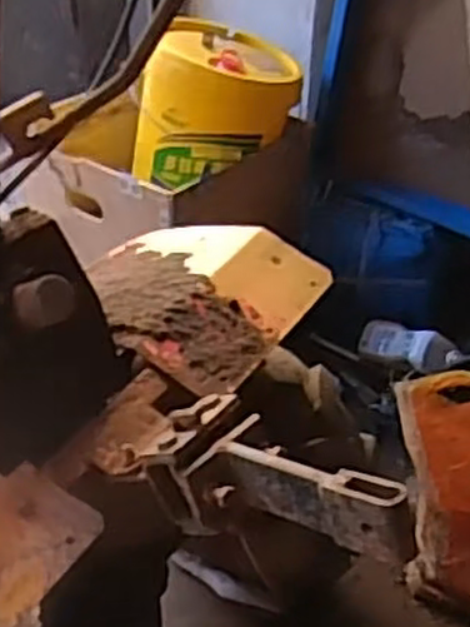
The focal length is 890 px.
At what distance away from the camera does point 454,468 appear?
118.0 centimetres

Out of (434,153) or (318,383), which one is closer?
(318,383)

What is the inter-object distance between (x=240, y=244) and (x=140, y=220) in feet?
1.494

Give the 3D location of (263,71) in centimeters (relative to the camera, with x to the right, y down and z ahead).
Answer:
(5.0, -39.2, 154.9)

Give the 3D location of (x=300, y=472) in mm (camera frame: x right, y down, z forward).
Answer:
(50, 122, 669)

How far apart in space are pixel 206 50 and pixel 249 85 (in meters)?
0.089

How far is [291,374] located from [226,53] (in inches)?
27.50

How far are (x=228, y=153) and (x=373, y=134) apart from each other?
0.360 m

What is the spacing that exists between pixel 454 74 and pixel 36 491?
1.152 meters

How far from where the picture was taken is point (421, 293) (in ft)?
5.444

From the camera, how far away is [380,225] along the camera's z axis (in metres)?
1.691

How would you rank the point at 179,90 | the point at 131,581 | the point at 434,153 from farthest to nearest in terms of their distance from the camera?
the point at 434,153 > the point at 179,90 > the point at 131,581

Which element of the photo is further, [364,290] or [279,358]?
[364,290]

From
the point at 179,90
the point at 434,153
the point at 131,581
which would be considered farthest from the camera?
the point at 434,153

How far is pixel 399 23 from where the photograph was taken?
1.636 meters

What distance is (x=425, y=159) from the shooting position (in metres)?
1.684

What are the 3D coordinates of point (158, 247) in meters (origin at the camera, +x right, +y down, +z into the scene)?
(-0.090, -0.075, 1.088)

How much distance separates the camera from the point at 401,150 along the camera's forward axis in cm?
171.4

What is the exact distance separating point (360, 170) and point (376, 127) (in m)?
0.093

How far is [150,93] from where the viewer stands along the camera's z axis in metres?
1.525

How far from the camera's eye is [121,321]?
35.36 inches

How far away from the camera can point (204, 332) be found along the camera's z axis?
0.916 meters

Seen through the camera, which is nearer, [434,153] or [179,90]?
[179,90]
